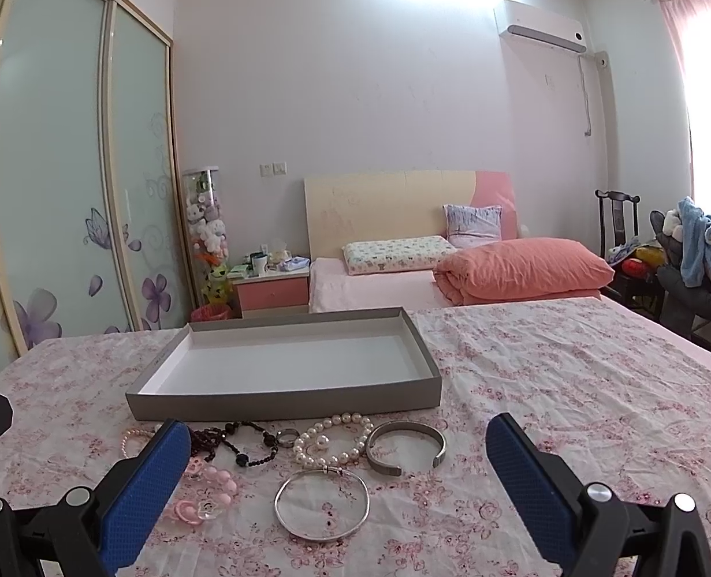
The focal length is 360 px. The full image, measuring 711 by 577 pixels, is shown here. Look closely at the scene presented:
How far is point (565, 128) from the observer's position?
232.2cm

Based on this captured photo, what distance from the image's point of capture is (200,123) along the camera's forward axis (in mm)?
2087

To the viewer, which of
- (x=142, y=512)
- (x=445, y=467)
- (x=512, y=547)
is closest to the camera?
(x=142, y=512)

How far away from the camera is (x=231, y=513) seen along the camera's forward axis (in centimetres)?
20.5

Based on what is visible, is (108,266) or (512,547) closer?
(512,547)

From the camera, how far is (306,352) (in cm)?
45.1

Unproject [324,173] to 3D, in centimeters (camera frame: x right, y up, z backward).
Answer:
(-19.7, 76.3, -227.9)

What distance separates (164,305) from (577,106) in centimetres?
342.8

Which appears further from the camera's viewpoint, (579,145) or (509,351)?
(579,145)

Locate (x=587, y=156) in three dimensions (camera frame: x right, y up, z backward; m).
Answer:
(1.962, 1.156, -2.398)

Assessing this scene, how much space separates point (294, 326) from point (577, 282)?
3.906 feet

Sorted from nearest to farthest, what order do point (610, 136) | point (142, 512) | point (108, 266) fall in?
1. point (142, 512)
2. point (108, 266)
3. point (610, 136)

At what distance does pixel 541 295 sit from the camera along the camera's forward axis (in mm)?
1217

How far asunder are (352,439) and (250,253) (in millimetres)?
2219

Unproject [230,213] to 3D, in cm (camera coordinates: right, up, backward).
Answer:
(-83.5, 51.7, -227.6)

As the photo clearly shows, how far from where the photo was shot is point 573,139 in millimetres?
2354

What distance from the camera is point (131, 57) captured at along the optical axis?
1399 millimetres

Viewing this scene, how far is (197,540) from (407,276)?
174.1 cm

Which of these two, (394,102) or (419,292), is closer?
(419,292)

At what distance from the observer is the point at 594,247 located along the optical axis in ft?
8.57

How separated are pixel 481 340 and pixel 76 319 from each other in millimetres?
1412

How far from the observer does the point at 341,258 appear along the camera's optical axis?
231.3cm

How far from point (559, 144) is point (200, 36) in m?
2.82
